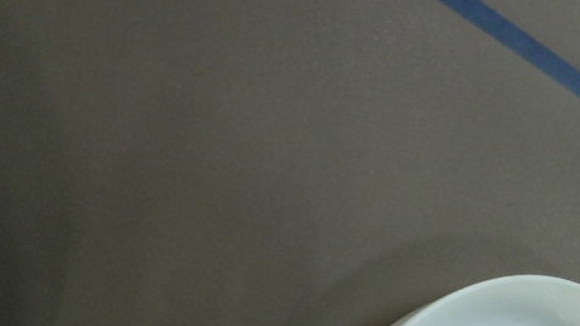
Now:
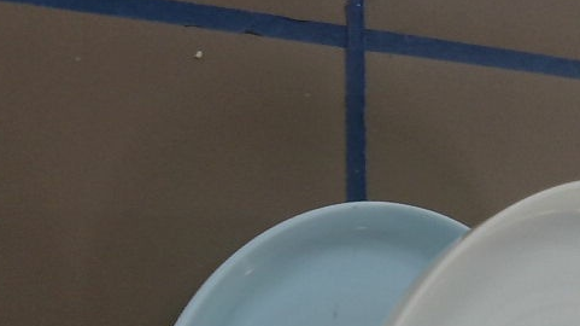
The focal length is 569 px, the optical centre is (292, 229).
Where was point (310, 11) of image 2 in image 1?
out of view
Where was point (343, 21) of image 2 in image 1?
out of view
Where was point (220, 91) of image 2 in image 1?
out of view
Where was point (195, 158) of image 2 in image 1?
out of view
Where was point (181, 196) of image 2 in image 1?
out of view
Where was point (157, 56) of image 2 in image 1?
out of view
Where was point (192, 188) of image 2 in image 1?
out of view
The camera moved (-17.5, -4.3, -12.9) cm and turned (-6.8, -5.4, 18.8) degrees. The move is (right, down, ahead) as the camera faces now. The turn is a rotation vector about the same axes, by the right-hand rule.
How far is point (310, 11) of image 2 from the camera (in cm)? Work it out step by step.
Match in image 1: out of view, so can't triangulate
Estimated depth ≈ 24.1 cm
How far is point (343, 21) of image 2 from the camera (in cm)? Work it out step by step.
Match in image 1: out of view, so can't triangulate
Estimated depth ≈ 24.6 cm
